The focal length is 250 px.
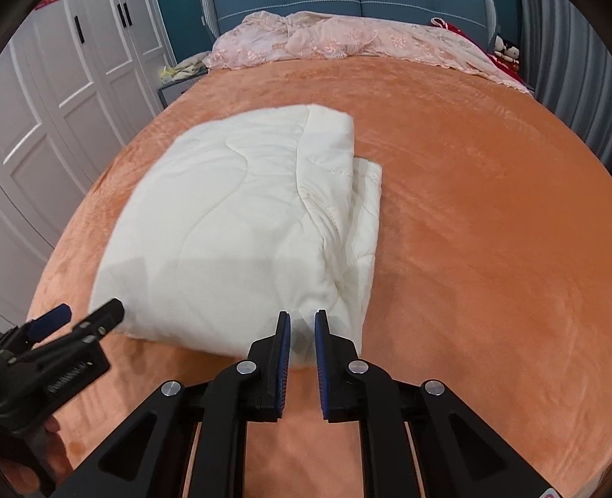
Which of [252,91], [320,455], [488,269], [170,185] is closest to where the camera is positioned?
[320,455]

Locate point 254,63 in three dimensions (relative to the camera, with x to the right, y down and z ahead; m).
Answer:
(-0.237, -0.860, 0.887)

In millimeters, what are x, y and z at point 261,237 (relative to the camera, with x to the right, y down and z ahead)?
(-22, -6, 124)

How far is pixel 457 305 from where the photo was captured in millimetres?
183

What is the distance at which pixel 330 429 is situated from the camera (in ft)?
0.458

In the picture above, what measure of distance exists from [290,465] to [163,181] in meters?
0.242

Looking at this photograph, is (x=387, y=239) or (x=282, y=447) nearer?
(x=282, y=447)

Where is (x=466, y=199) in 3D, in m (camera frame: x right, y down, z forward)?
(0.200, -0.064, 0.257)

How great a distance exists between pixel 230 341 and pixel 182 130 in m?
0.557

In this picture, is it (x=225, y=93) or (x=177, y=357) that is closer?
(x=177, y=357)

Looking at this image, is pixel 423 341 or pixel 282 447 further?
pixel 423 341

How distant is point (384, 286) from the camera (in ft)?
0.670

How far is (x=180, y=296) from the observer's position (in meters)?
0.121

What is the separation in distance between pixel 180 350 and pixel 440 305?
23.1cm

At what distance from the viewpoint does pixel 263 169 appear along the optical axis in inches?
6.08

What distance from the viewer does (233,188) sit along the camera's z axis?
14.6cm

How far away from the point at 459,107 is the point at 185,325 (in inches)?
26.25

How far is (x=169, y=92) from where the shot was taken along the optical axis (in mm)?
1259

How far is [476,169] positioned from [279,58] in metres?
1.033

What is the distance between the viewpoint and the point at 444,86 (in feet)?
1.806

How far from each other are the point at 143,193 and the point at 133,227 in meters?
0.041

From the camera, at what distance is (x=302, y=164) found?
6.20 inches

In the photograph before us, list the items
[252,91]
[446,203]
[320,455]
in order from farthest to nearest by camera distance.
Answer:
[252,91] → [446,203] → [320,455]
